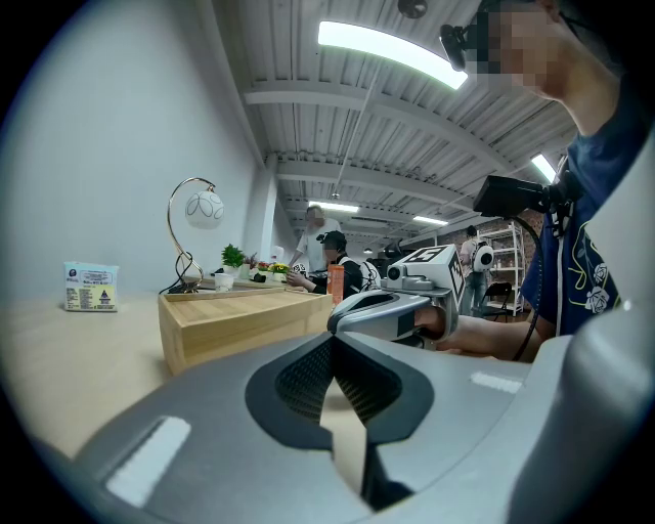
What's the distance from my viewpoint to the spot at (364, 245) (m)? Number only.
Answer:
5.33
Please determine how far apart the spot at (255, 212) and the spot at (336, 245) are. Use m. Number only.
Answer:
1.70
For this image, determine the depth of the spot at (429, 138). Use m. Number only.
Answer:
1.72
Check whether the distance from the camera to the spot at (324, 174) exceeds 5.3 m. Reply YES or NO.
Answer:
NO
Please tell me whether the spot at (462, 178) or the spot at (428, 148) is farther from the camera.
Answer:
spot at (462, 178)
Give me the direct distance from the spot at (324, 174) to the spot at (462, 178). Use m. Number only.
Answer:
2.84
